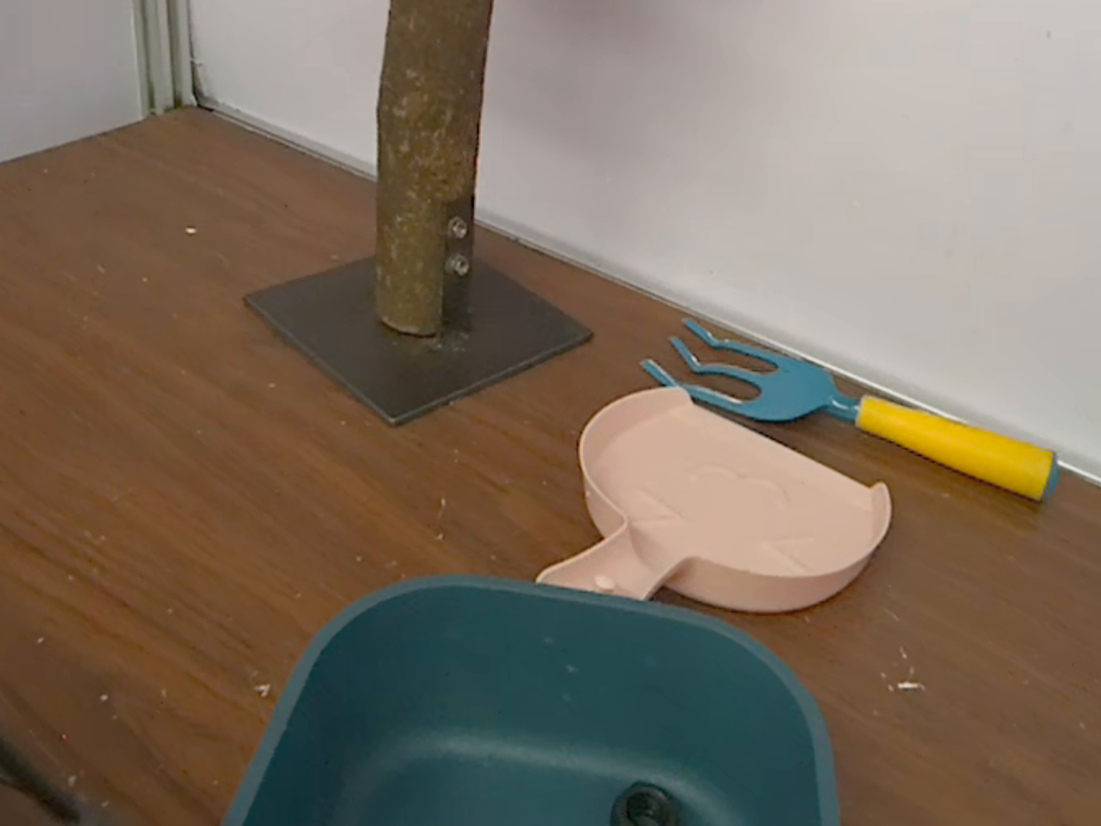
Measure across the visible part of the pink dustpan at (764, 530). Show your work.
Physical size ~ 14.1 cm
Opposite edges: (586, 478), (865, 560)
Size in the image = sqrt((865 - 586)**2 + (560 - 478)**2) = 291 px
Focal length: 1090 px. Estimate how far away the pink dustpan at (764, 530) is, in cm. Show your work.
Depth = focal length * physical size / size in the image = 1090 * 14.1 / 291 = 52.8 cm
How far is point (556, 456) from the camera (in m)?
0.583
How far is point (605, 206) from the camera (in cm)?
73.6
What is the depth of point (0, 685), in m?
0.420
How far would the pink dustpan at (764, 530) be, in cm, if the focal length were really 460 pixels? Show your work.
Depth = focal length * physical size / size in the image = 460 * 14.1 / 291 = 22.3 cm
